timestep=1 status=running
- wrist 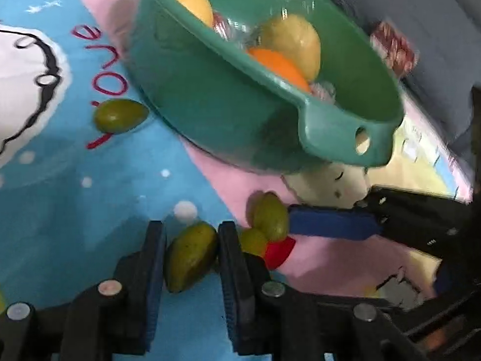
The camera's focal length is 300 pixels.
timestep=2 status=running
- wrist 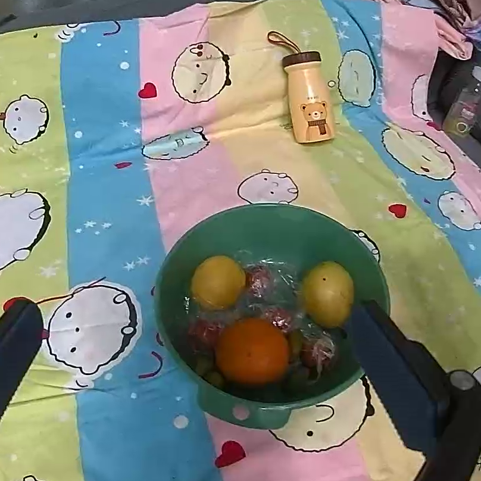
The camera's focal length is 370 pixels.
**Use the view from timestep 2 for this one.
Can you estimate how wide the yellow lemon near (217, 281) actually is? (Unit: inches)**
approximately 2.0 inches

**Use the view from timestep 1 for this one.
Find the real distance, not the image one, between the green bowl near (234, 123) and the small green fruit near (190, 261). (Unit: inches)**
approximately 2.6 inches

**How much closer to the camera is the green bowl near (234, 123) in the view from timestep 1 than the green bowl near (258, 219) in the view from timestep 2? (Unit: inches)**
9.1 inches

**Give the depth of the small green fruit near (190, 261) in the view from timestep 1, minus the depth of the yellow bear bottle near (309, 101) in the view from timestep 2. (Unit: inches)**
-16.3 inches

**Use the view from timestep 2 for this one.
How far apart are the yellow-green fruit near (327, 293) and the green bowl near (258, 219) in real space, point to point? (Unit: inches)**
approximately 4.1 inches

